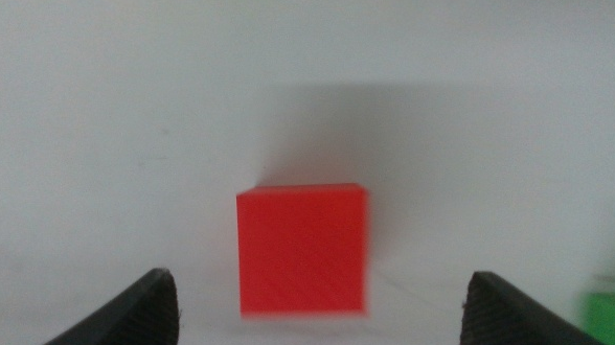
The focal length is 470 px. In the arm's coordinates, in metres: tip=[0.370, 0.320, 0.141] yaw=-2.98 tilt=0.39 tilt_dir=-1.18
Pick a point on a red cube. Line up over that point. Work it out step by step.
Red cube: pixel (302, 221)
Spot straight below the gripper: (328, 264)
Gap right in the picture ≈ -0.010 m
Gap up in the picture ≈ 0.017 m
Picture right, in the arm's axes = (cos(yaw), sin(yaw)) = (cos(-2.98), sin(-2.98)) = (-0.987, -0.161)
Picture up, in the arm's axes = (-sin(yaw), cos(yaw)) = (0.161, -0.987)
Move = gap right · picture right + gap up · picture up = -0.010 · (-0.987, -0.161) + 0.017 · (0.161, -0.987) = (0.013, -0.015) m
Target = tip + move = (0.370, 0.320) + (0.013, -0.015) = (0.383, 0.305) m
Distance to move = √(0.013² + (-0.015)²) = 0.01985 m
Lined up before moving (within 0.02 m)? 0.01985 < 0.02, so yes
